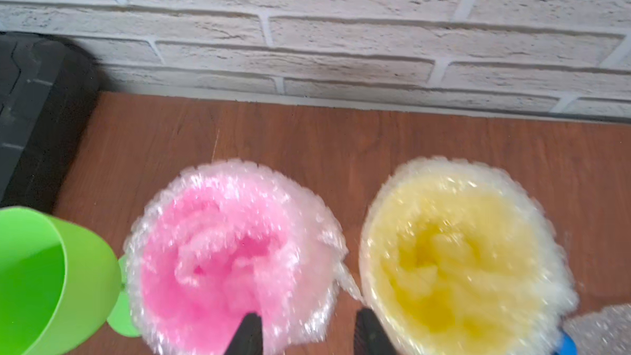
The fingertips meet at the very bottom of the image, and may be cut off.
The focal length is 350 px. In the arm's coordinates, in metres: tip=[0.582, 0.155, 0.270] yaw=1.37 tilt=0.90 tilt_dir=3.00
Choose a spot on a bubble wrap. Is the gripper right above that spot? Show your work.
Bubble wrap: at (236, 244)
Spot straight below the gripper: (336, 316)
Offset right in the image ≈ -0.052 m
Offset up in the image ≈ 0.036 m
Image right, in the arm's axes = (cos(yaw), sin(yaw)) = (cos(1.37), sin(1.37)) = (0.199, 0.980)
Image up, in the arm's axes = (-sin(yaw), cos(yaw)) = (-0.980, 0.199)
Move = offset right × image right + offset up × image up = -0.052 × (0.199, 0.980) + 0.036 × (-0.980, 0.199) = (-0.046, -0.044) m
New position = tip + move = (0.582, 0.155) + (-0.046, -0.044) = (0.536, 0.111) m
Distance to move = √((-0.046)² + (-0.044)²) = 0.064 m
Lined up (within 0.02 m)? 0.064 ≥ 0.02, so no
